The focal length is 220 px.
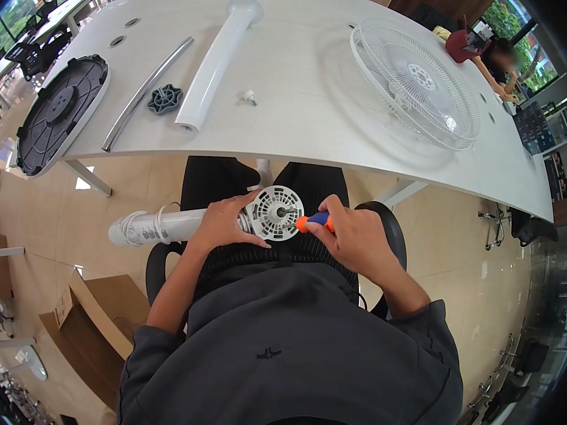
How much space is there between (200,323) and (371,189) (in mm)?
1286

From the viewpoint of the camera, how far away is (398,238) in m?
0.487

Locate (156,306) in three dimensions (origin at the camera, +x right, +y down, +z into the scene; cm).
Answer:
(-24.4, 18.5, 34.3)

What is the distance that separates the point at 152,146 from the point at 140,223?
0.625 ft

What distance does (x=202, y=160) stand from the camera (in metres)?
0.623

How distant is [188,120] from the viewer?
12.91 inches

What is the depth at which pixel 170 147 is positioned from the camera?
358 mm

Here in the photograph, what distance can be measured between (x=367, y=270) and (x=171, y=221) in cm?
39.5

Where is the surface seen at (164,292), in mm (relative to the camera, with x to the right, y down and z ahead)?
(-227, 154, 352)

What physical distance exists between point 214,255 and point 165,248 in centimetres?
12.4

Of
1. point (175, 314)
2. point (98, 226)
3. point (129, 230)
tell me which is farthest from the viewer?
point (98, 226)

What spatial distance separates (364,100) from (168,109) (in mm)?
435

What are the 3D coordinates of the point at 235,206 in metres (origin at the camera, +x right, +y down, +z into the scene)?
(-0.090, -0.011, 0.405)

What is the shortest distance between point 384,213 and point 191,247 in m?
0.461

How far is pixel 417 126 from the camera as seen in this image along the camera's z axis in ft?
1.220

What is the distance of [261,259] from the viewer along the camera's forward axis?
1.437ft

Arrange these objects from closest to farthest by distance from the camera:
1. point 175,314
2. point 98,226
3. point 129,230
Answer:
point 175,314 → point 129,230 → point 98,226

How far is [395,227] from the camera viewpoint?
1.658ft

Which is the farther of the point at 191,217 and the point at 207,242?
the point at 191,217

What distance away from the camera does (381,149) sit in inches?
16.88

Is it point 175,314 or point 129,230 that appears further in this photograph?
point 129,230

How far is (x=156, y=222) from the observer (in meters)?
0.421
